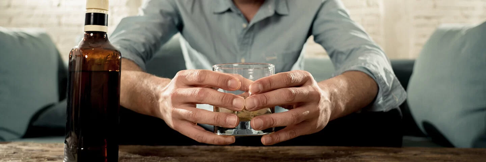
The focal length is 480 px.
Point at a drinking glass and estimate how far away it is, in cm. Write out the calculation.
Pixel: (245, 80)
Edges: (241, 135), (247, 63)
Size in pixels = √((247 − 241)² + (135 − 63)²) = 72 px
Physical size ≈ 9.4 cm
Distance = focal length × physical size / size in pixels = 480 × 9.4 / 72 = 62.7 cm
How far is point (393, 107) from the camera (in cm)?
95.3
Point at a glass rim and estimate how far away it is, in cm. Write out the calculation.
Pixel: (244, 63)
Edges: (212, 66), (274, 65)
Size in pixels = √((274 − 212)² + (66 − 65)²) = 62 px
Physical size ≈ 8.2 cm
Distance = focal length × physical size / size in pixels = 480 × 8.2 / 62 = 63.5 cm
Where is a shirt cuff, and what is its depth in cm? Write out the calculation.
Pixel: (384, 84)
Edges: (354, 64), (400, 104)
Size in pixels = √((400 − 354)² + (104 − 64)²) = 61 px
Physical size ≈ 11.8 cm
Distance = focal length × physical size / size in pixels = 480 × 11.8 / 61 = 92.9 cm
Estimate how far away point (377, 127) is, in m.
0.966
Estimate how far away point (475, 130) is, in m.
1.105
